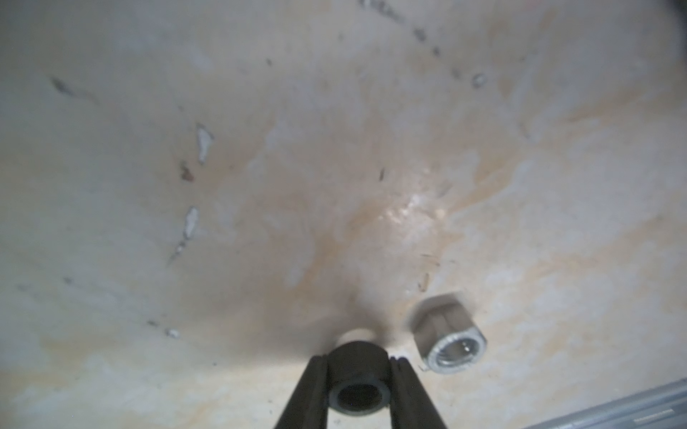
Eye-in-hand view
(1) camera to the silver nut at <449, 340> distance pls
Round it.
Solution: Approx. 3 inches
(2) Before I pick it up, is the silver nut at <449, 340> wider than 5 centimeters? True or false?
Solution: False
